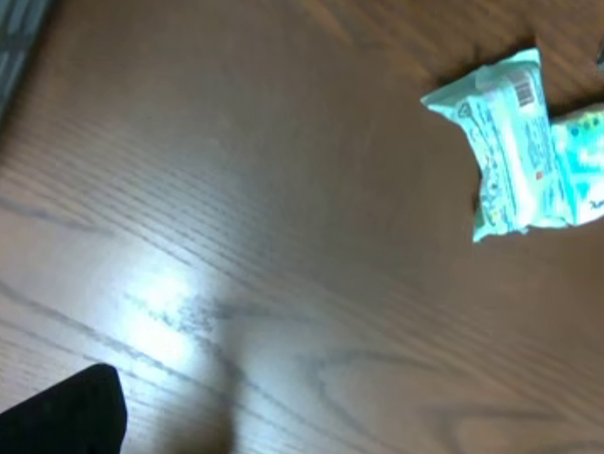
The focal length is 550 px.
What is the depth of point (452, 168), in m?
0.39
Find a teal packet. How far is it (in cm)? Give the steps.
Location: (491, 102)
Edges: (479, 68), (508, 232)
Span in the image = sqrt((508 - 479)^2 + (232 - 68)^2) = 167 px
Real span: about 11.0 cm
Distance = focal length * real span / span in the image = 550 * 11.0 / 167 = 36.2 cm
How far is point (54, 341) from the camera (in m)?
0.36
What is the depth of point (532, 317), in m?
0.42
